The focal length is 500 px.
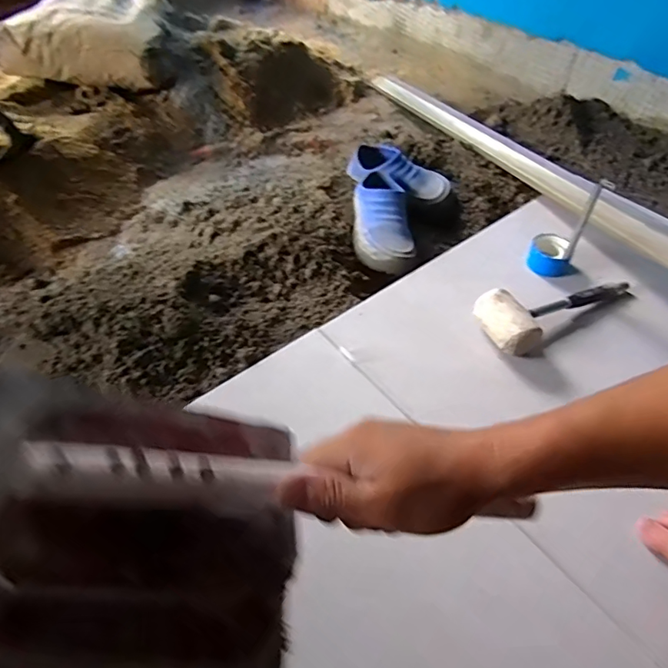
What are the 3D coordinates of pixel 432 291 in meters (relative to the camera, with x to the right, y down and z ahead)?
(0.180, -0.078, 0.912)

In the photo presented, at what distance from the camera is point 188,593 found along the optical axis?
282 millimetres

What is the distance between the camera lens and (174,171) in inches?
51.44

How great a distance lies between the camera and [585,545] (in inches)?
24.57

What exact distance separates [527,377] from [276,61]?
1.169 m

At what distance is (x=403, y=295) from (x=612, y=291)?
35.5 centimetres

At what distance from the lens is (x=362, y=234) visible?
99.5 centimetres

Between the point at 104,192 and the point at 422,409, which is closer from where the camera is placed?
the point at 422,409

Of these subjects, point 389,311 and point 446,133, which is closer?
point 389,311

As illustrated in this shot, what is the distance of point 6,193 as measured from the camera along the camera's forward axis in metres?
1.034

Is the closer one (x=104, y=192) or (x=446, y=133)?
(x=104, y=192)

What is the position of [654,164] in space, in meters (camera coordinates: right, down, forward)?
(0.759, -0.402, 1.176)

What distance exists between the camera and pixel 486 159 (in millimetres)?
1175

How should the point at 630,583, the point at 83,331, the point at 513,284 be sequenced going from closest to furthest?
the point at 630,583
the point at 83,331
the point at 513,284

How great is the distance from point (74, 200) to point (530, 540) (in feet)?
3.721

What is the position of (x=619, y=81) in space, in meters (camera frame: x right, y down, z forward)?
(0.740, -0.655, 1.279)

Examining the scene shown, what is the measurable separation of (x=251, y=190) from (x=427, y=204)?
0.446 meters

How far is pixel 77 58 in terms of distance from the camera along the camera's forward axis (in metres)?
1.253

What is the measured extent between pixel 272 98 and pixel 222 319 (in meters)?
0.925

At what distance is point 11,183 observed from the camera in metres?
1.040

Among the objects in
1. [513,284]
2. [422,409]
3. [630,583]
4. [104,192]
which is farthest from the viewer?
[104,192]

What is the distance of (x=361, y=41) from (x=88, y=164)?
1332mm

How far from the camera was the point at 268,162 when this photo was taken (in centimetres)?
133.7
